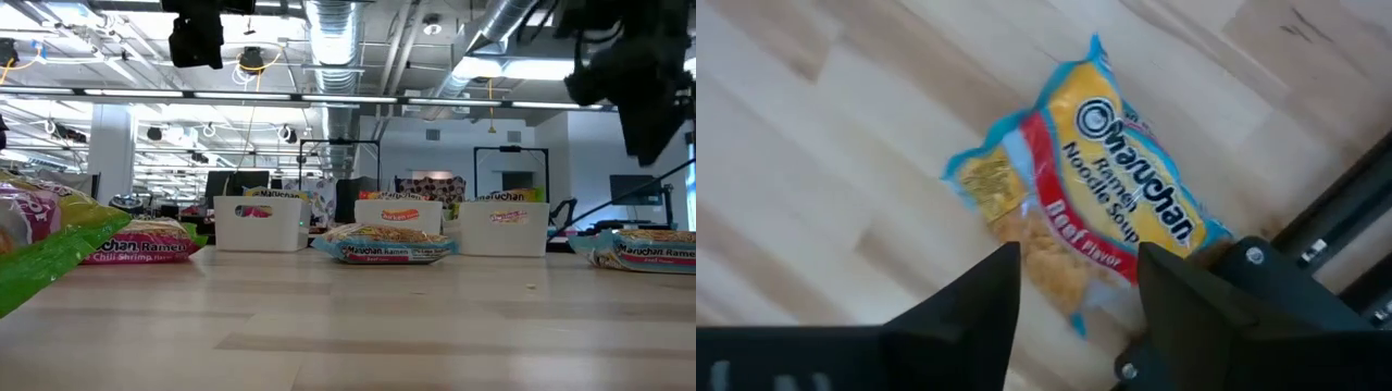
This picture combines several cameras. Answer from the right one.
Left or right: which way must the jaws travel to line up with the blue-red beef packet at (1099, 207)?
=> right
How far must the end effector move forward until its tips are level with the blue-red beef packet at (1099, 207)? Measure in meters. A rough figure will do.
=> 0.08
